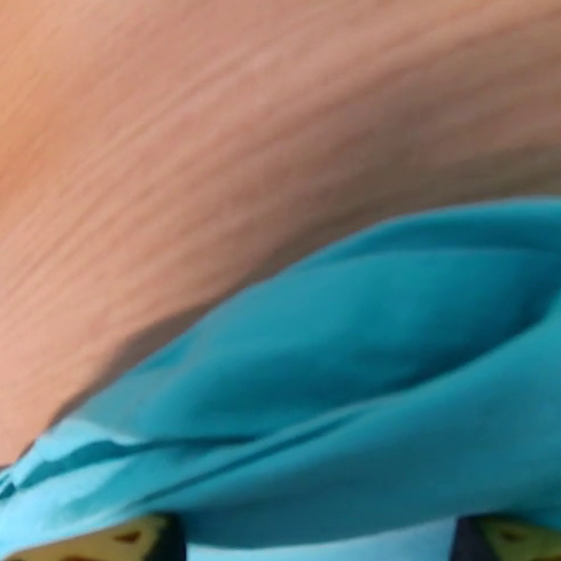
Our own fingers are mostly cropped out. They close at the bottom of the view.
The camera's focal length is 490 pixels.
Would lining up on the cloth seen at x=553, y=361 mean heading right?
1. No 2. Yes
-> 2.
